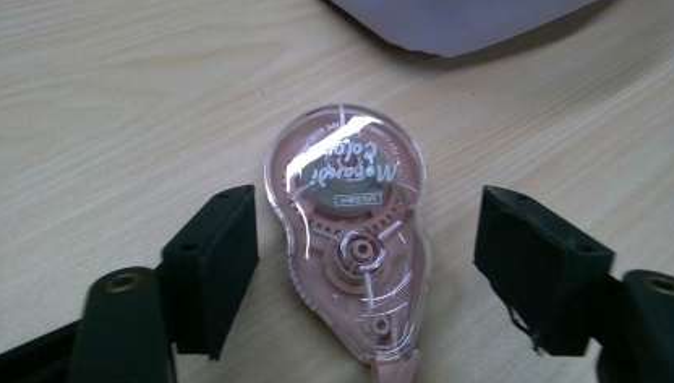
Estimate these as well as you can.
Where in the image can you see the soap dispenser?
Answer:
No soap dispenser in view.
Locate a pink correction tape dispenser and estimate the distance from the camera (mm).
Answer:
(352,232), 101 millimeters
